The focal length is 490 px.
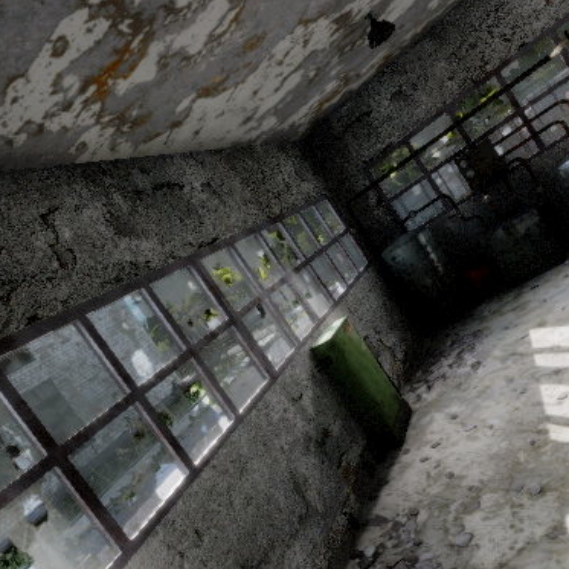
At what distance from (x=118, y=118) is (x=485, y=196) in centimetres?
1099

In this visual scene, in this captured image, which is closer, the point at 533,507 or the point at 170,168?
the point at 533,507

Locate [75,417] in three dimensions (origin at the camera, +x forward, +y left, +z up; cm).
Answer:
(3058, 1402, -892)

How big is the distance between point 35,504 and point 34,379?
26.2 ft

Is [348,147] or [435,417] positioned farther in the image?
[348,147]

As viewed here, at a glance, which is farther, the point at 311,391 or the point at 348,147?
the point at 348,147

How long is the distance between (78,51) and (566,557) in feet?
23.0

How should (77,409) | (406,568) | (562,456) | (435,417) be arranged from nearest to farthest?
(406,568), (562,456), (435,417), (77,409)

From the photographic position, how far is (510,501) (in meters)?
6.20

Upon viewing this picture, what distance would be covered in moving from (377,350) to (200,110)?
6.84 metres

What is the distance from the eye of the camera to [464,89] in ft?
46.8

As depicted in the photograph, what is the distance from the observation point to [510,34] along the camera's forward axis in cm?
1367

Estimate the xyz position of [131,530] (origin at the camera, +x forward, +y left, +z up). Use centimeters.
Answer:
(1441, 491, -793)

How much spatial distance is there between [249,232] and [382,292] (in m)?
5.92

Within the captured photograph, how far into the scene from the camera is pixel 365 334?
1193 cm

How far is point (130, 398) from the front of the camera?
541cm

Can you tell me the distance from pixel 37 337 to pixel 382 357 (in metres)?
8.78

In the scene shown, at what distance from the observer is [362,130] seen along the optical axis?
50.4 feet

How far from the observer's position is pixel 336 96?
13850mm

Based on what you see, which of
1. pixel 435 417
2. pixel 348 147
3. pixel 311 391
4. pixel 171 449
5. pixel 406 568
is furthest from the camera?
pixel 348 147

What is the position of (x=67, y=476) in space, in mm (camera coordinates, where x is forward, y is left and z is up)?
(4311, 2086, -1851)

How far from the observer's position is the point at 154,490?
17216 mm

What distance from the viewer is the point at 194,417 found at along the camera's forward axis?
25192 mm
